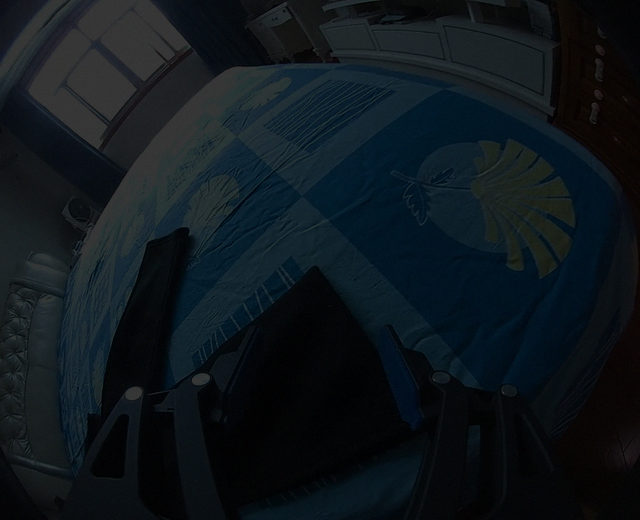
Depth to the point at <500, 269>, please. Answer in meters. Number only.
0.121
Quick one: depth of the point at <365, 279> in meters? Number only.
0.161
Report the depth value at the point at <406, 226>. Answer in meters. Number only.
0.161
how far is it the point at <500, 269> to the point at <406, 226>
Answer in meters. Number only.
0.071
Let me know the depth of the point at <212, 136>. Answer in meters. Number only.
0.436
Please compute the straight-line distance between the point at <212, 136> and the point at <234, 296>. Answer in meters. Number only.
0.416
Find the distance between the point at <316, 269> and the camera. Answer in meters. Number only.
0.179
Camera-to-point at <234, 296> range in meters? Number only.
0.211
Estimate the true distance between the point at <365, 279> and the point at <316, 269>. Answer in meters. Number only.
0.038
